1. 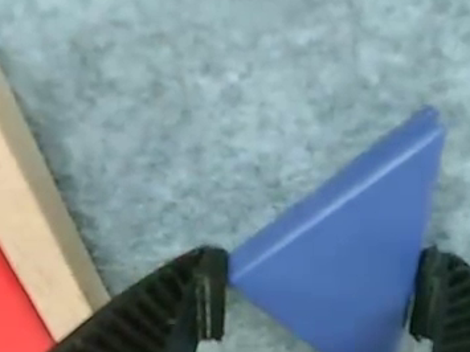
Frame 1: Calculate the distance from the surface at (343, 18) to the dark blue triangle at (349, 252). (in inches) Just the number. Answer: 1.6
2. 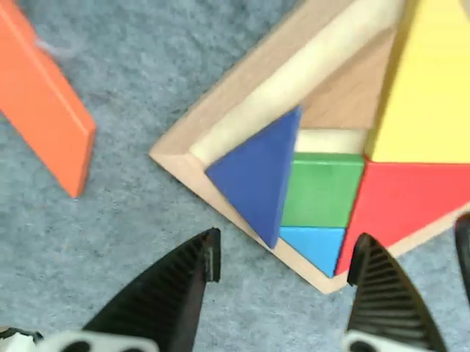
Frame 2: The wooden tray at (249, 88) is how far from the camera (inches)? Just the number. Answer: 4.5
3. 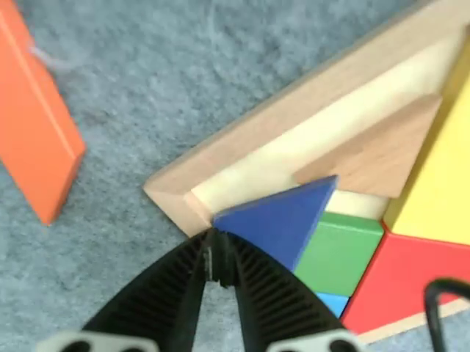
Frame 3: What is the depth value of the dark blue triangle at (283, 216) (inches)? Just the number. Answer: 4.2
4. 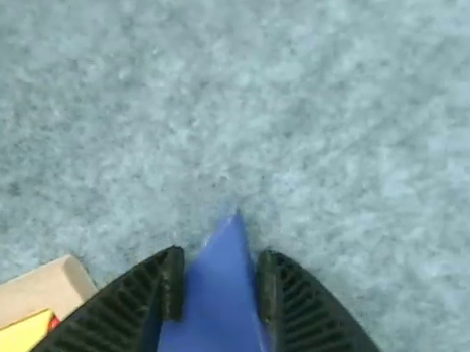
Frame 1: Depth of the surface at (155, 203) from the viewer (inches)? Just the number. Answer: 4.2
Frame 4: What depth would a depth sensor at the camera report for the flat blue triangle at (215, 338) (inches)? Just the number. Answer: 4.7
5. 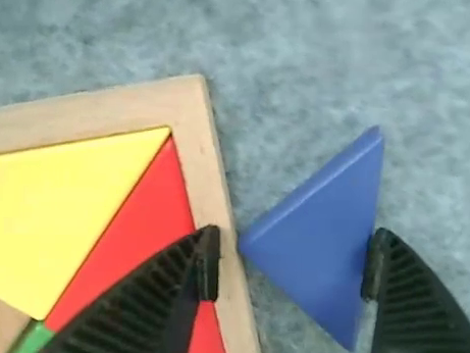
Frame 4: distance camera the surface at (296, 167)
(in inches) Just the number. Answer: 4.4
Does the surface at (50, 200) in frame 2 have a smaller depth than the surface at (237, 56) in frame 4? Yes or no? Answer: No
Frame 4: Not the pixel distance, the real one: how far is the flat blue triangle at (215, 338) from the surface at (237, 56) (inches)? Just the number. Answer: 2.8
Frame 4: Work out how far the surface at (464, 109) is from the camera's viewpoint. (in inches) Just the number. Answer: 4.1
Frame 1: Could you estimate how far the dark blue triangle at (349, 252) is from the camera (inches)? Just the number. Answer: 4.1
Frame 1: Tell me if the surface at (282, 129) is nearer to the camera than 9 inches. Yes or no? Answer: Yes
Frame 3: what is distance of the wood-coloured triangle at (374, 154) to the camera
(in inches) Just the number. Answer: 4.0
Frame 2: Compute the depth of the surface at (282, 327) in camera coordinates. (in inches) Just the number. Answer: 8.0
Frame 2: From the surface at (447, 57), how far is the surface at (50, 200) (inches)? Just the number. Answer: 6.6
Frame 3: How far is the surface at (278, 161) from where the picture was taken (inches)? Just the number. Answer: 4.4
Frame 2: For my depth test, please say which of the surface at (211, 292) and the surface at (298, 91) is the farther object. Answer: surface at (211, 292)
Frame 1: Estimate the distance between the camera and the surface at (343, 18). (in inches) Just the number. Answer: 3.5
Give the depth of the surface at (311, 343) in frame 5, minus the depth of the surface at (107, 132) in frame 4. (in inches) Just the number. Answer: 1.2
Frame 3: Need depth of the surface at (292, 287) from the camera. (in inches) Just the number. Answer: 3.7
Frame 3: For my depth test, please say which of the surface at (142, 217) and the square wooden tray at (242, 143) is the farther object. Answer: surface at (142, 217)
